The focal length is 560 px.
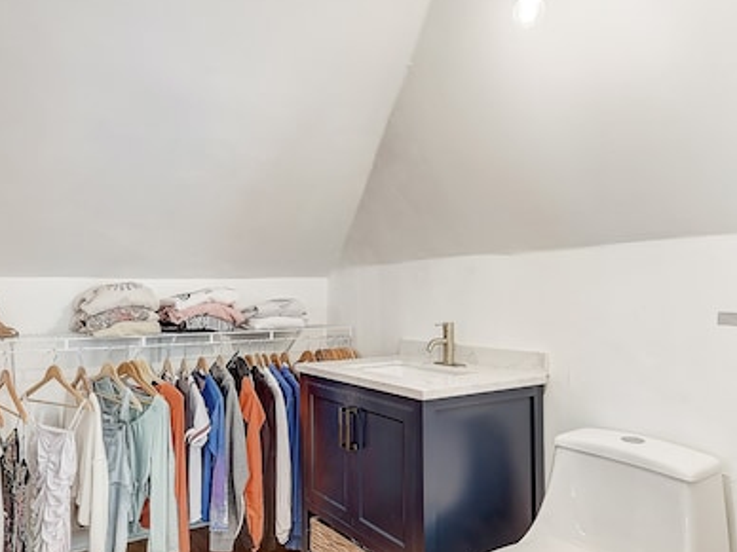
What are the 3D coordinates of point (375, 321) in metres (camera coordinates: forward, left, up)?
(2.94, -0.02, -0.24)

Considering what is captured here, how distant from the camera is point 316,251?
3055mm

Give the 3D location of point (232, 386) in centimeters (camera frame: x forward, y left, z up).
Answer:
(244, 62, -50)

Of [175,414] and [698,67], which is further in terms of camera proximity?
[175,414]

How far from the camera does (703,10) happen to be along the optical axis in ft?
4.93

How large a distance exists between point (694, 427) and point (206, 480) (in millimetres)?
1801

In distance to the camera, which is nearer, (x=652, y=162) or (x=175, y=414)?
(x=652, y=162)

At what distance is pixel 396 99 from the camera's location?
7.75 feet

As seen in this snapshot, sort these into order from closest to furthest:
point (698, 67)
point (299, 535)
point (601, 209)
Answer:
1. point (698, 67)
2. point (601, 209)
3. point (299, 535)

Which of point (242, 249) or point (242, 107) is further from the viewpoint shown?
point (242, 249)

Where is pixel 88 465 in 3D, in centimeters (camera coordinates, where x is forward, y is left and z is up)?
(205, 111, -75)

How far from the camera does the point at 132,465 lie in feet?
7.12

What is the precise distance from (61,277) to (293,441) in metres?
1.32

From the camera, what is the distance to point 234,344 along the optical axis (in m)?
2.87

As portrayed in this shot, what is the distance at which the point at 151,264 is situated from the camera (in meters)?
2.63

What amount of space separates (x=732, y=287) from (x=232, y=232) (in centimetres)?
195

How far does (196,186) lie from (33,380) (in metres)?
1.15

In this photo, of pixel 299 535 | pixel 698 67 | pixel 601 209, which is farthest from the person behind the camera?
pixel 299 535

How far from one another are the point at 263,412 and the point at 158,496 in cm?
55

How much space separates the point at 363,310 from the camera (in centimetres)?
302

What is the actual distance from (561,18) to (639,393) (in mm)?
1166

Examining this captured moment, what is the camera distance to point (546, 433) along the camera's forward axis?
84.5 inches

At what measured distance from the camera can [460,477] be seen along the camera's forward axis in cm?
189
